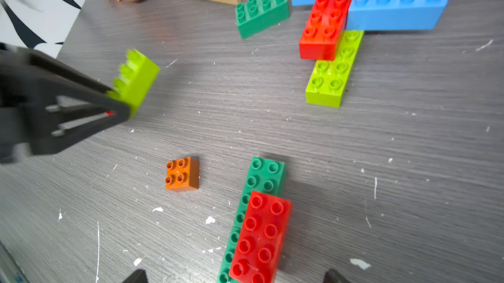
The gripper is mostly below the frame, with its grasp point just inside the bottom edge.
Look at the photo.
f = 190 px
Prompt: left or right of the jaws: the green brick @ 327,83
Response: Right.

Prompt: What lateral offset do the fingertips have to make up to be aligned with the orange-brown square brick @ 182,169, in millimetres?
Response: 64 millimetres to the left.

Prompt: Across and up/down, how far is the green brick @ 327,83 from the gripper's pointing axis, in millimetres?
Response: 79 millimetres to the right; 75 millimetres up.

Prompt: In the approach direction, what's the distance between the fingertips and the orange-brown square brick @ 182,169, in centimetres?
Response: About 12.9 centimetres.

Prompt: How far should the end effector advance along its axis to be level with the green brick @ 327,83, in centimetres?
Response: About 12.6 centimetres.

